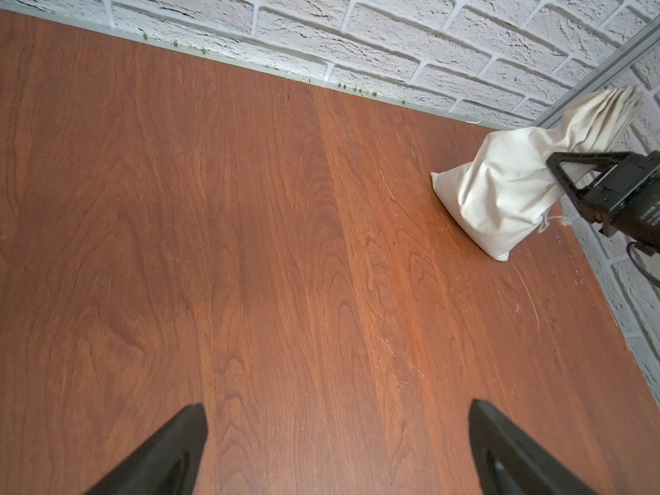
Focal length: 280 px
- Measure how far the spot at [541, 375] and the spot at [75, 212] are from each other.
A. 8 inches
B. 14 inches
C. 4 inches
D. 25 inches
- D
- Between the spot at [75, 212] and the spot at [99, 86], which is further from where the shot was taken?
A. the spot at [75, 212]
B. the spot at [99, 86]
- B
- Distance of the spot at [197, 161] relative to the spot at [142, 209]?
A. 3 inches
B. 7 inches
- A
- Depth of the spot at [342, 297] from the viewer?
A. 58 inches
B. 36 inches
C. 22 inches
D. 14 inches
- D
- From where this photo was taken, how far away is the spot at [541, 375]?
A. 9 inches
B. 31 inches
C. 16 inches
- C
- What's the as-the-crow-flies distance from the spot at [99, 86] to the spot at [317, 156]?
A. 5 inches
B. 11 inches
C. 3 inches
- B
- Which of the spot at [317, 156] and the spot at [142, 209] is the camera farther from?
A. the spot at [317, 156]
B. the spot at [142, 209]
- A
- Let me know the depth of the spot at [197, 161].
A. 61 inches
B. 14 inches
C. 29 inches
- B
